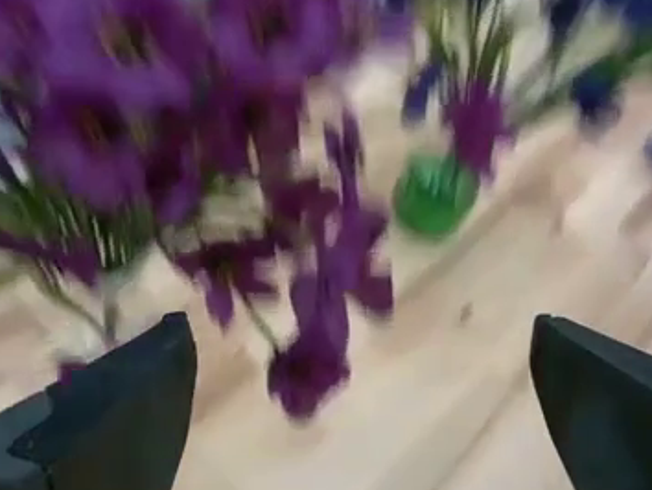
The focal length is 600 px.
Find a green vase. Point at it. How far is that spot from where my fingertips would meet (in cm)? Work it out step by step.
Where the fingertips would meet: at (367, 340), depth ≈ 11.0 cm
Green vase: at (437, 190), depth ≈ 48.7 cm
Ahead = object depth - fingertip depth = 48.7 - 11.0 = 37.7 cm
Right of the fingertips ≈ 9.2 cm
Down from the fingertips ≈ -5.6 cm
Distance = sqrt(ahead^2 + right^2 + down^2) = sqrt(37.7^2 + 9.2^2 + (-5.6)^2) = 39.2 cm
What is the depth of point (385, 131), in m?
0.57
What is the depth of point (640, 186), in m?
0.61
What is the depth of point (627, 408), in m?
0.08
